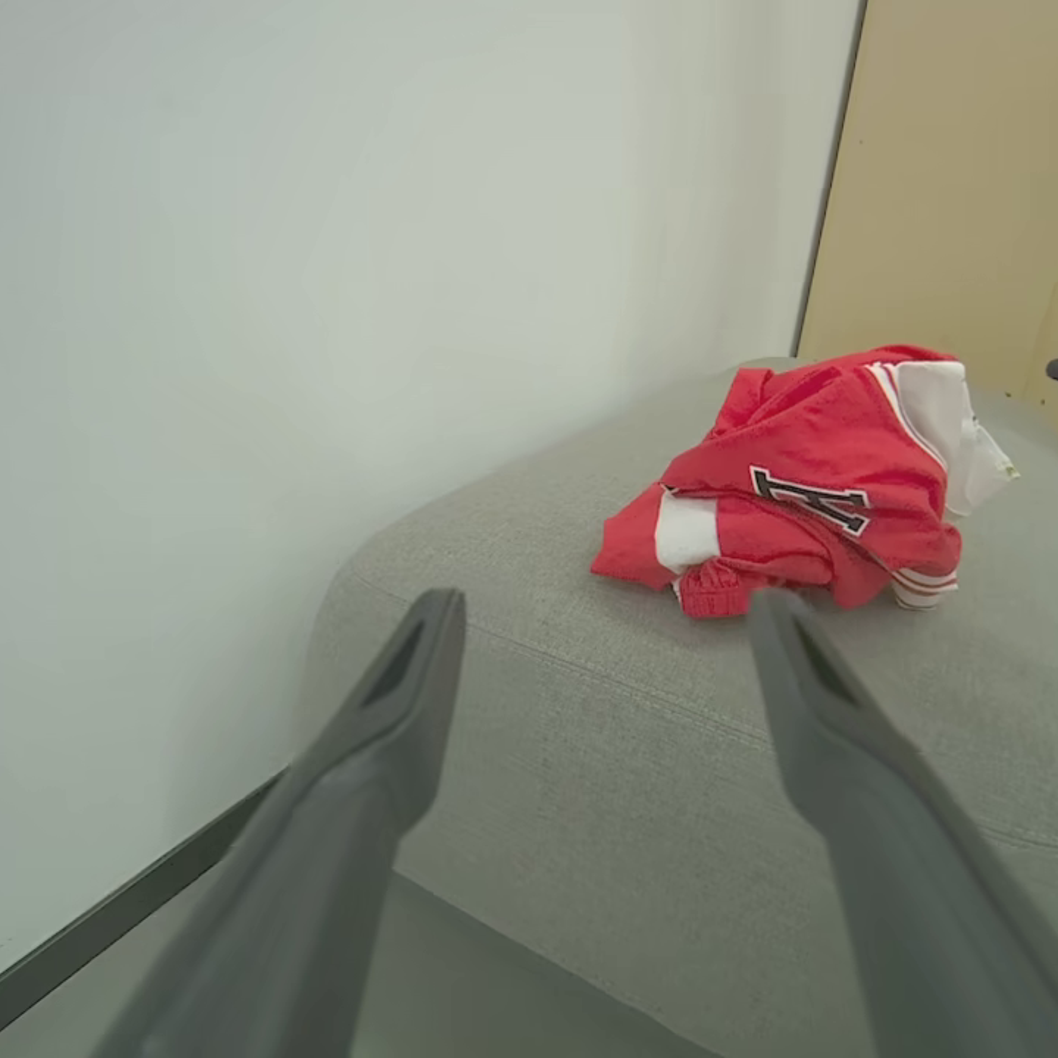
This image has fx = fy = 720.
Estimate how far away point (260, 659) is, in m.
0.619
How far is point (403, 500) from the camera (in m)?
0.717
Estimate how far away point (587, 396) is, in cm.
99.0
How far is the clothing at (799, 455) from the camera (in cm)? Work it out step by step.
Physical size: about 12.2 cm
Edges: (796, 370), (804, 584)
Apparent size = sqrt((804 - 796)^2 + (584 - 370)^2) = 214 px
Depth = focal length * physical size / apparent size = 720 * 12.2 / 214 = 41.0 cm
